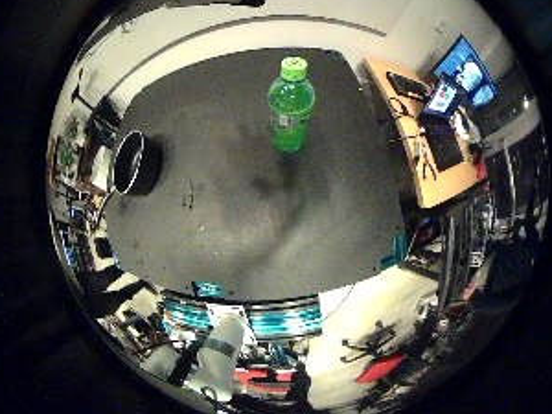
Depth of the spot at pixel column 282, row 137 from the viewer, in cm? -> The camera is 24.5 cm from the spot at pixel column 282, row 137.
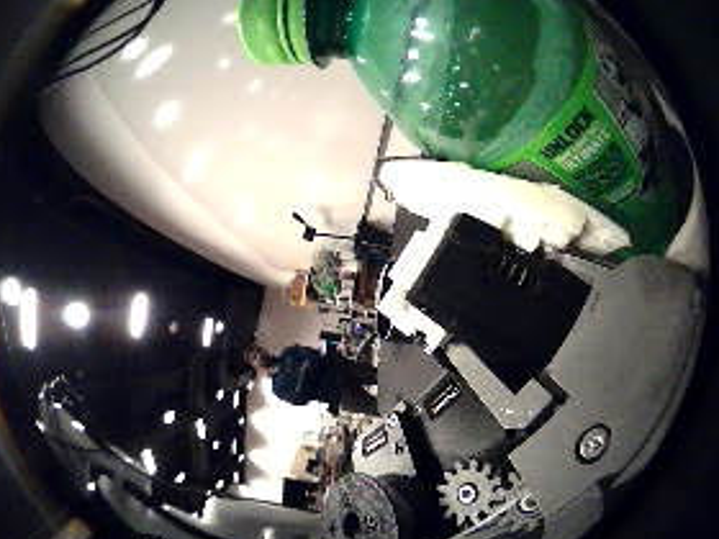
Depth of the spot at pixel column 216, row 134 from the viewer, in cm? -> The camera is 63.9 cm from the spot at pixel column 216, row 134.
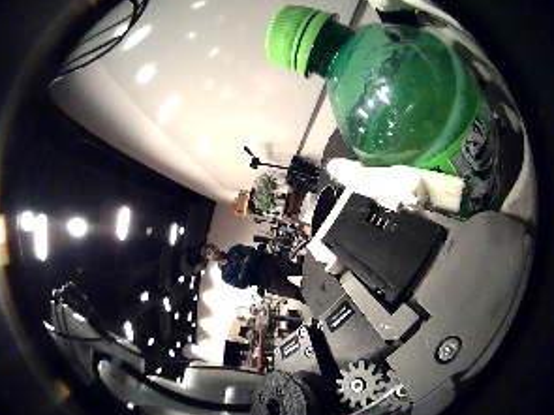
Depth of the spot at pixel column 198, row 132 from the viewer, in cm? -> The camera is 111.9 cm from the spot at pixel column 198, row 132.
